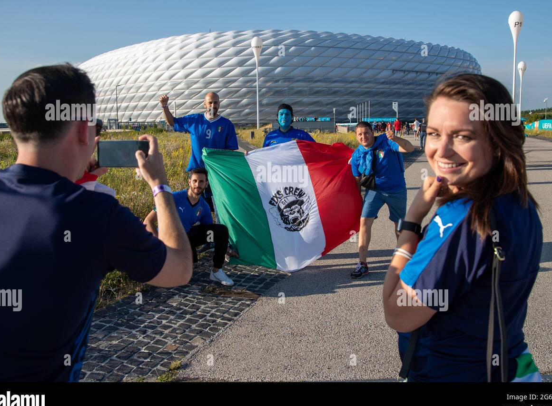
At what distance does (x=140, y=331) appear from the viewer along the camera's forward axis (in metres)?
4.37

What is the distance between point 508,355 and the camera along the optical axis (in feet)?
5.07

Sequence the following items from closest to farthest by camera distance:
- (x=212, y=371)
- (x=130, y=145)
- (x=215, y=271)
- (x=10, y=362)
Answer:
(x=10, y=362) < (x=130, y=145) < (x=212, y=371) < (x=215, y=271)

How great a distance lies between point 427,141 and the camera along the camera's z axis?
1630 mm

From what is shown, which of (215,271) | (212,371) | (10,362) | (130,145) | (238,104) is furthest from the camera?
(238,104)

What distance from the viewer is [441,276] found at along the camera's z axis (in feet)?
4.55

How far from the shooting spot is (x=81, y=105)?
1581 millimetres

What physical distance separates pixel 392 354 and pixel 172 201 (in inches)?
113

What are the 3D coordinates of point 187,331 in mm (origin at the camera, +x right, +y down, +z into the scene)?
(-869, 1260, 4421)

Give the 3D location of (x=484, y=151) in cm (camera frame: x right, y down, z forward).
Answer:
(71, -18, 151)

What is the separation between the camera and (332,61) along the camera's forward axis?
74871 millimetres

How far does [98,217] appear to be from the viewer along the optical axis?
4.85 ft

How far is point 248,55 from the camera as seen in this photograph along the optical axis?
232 ft

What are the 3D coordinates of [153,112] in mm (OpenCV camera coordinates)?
(-21096, -15725, 77160)

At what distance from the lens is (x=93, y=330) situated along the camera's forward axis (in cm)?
441

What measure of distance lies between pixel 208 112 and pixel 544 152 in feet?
78.0

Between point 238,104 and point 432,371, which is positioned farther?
point 238,104

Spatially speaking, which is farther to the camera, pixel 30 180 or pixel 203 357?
pixel 203 357

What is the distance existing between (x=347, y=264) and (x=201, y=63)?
70355mm

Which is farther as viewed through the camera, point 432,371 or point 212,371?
point 212,371

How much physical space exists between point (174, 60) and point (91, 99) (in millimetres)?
77452

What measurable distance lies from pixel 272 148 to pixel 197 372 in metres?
4.42

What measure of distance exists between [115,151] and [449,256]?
1.46 meters
